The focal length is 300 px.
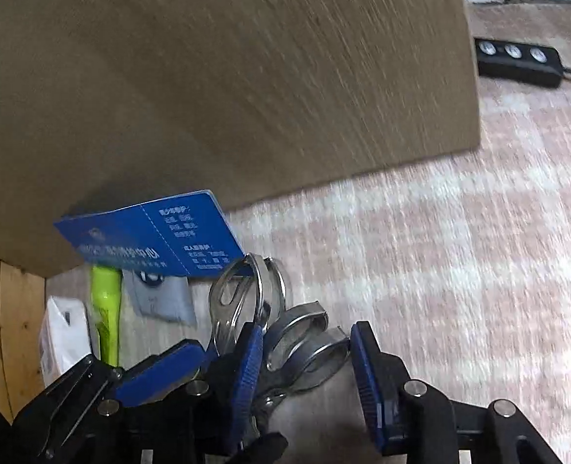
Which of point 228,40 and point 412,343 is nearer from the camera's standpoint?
point 228,40

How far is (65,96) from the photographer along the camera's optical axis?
0.286 feet

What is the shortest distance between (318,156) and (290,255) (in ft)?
0.162

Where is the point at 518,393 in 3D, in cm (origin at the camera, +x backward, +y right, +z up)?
(-8.0, 9.1, -6.3)

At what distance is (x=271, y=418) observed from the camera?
13.2cm

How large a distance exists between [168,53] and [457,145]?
0.383ft

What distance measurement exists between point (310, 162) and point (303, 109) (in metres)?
0.032

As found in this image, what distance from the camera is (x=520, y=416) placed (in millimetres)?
49

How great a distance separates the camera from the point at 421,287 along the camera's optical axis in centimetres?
11.2

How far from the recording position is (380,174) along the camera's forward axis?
0.427 feet

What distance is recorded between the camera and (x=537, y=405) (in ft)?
0.240

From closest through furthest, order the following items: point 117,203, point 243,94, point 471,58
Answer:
1. point 471,58
2. point 243,94
3. point 117,203

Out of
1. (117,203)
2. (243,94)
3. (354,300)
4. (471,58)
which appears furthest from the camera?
(117,203)

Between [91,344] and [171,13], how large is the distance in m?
0.279

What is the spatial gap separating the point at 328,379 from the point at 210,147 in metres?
0.114

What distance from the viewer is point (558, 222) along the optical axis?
84 mm

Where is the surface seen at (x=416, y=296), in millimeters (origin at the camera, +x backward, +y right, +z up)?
(-112, 53, -26)

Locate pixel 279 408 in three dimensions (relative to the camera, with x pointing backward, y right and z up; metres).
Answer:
(-0.132, -0.004, -0.087)

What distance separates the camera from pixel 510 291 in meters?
0.092

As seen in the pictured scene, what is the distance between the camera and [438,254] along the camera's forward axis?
0.110 metres

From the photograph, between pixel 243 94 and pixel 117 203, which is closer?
pixel 243 94

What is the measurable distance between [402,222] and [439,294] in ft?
0.111

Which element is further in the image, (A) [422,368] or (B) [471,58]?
(A) [422,368]
